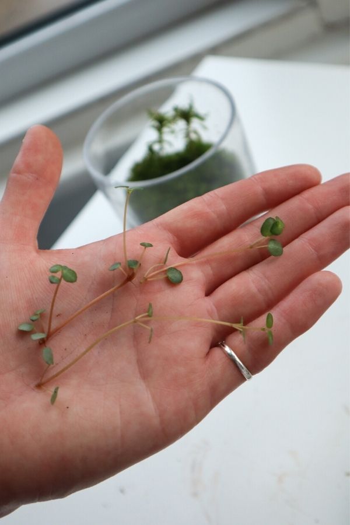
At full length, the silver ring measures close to 1.9 centimeters.
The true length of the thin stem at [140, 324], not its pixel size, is 9.1 centimeters.
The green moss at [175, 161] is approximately 5.1 centimeters in width.
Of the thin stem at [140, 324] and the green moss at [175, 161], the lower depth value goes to the thin stem.
